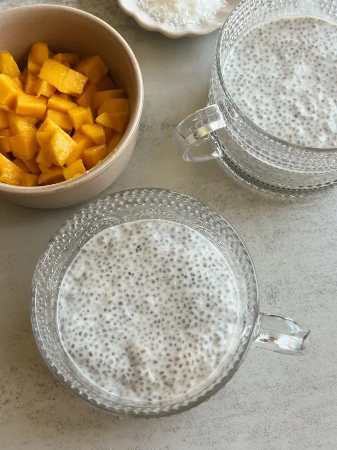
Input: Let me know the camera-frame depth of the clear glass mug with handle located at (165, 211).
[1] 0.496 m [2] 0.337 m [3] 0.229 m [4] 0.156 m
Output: 2
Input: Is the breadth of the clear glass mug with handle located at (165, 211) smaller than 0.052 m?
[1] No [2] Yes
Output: 1
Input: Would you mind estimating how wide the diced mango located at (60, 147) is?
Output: 0.015 m
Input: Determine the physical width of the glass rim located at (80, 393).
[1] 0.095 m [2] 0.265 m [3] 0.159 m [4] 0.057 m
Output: 1
